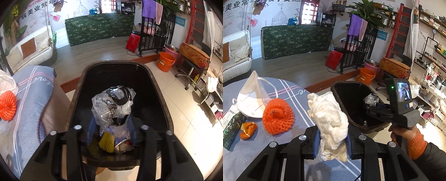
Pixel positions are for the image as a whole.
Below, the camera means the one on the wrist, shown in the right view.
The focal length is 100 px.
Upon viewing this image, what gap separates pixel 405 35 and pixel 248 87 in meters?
2.166

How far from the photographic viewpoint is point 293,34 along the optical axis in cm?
182.1

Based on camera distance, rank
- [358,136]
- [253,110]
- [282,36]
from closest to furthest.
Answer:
[358,136] < [253,110] < [282,36]

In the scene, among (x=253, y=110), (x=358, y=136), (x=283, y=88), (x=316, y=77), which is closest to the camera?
(x=358, y=136)

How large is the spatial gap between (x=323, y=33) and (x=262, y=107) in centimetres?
267.6

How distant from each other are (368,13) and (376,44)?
74.8cm

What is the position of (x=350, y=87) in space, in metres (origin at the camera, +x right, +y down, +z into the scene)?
(0.087, -0.015, 0.528)

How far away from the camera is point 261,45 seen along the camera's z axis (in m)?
1.612

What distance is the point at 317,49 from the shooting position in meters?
2.516

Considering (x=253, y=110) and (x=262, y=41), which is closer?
(x=253, y=110)

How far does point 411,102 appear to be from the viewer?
0.605 ft

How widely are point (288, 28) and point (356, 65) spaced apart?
1.658m

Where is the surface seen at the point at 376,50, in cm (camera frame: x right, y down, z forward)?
(96.2, -92.1, 199.5)

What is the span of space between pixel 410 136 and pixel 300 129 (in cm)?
25.0

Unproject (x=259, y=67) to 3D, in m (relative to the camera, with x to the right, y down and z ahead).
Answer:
(-1.363, -0.440, 1.415)

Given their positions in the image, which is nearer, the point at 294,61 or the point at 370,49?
the point at 294,61

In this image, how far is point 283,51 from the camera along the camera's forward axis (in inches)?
73.49

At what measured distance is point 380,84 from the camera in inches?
73.36

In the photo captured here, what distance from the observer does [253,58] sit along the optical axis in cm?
167.6

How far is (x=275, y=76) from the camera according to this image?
4.102 ft

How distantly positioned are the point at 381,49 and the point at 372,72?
27.55 inches

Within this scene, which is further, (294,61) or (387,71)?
(294,61)

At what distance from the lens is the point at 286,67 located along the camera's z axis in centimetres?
151.0
